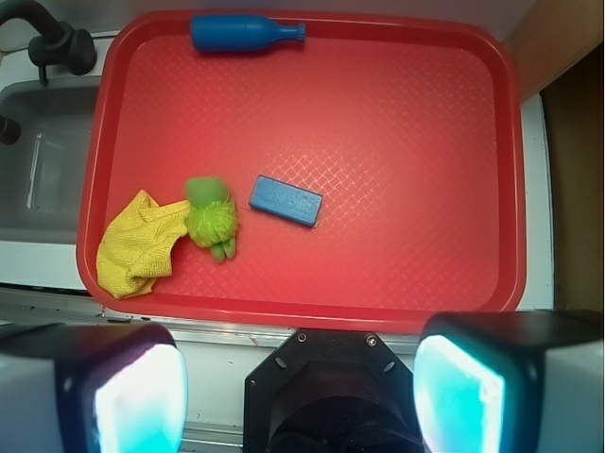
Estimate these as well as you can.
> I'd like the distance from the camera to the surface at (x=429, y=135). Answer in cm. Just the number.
30.8
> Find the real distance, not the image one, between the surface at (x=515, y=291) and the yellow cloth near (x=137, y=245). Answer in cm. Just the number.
35.2
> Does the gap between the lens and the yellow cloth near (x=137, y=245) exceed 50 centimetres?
Nope.
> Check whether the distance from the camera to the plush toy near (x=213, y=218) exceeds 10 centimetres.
Yep.
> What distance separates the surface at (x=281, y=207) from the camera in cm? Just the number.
29.2
